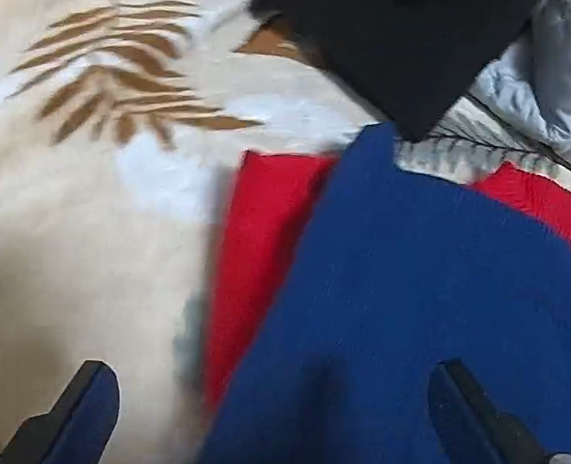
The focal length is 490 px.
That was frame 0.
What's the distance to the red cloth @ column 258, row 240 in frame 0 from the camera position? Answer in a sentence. The red cloth @ column 258, row 240 in frame 0 is at a depth of 7.5 in.
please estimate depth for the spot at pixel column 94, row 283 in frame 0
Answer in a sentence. The distance between the lens and the spot at pixel column 94, row 283 in frame 0 is 6.9 in.
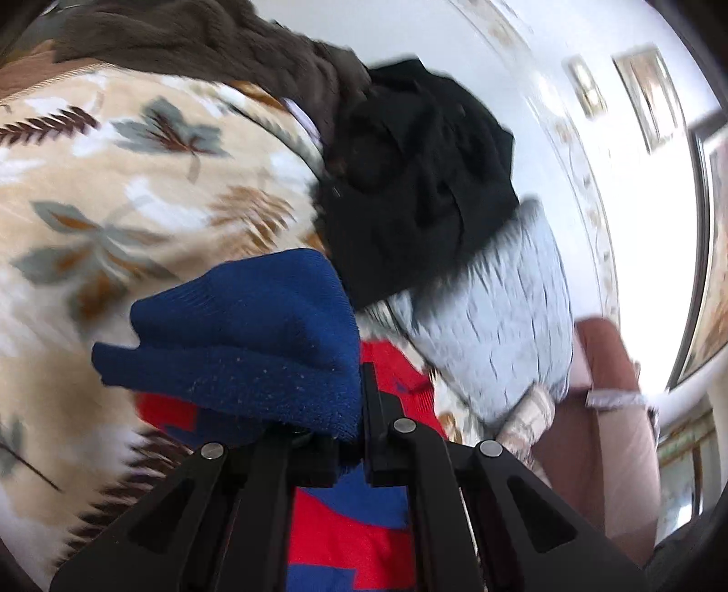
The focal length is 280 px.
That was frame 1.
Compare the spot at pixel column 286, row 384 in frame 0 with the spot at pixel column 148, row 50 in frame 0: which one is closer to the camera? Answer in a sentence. When the spot at pixel column 286, row 384 in frame 0 and the spot at pixel column 148, row 50 in frame 0 are compared by distance to the camera, the closer is the spot at pixel column 286, row 384 in frame 0.
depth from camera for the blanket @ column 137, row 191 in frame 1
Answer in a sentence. The range from the camera to the blanket @ column 137, row 191 in frame 1 is 7.8 in.
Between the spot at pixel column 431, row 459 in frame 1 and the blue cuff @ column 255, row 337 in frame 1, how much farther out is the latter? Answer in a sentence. Subtracting the depth of the spot at pixel column 431, row 459 in frame 1 from that of the blue cuff @ column 255, row 337 in frame 1 gives 1.3 in.
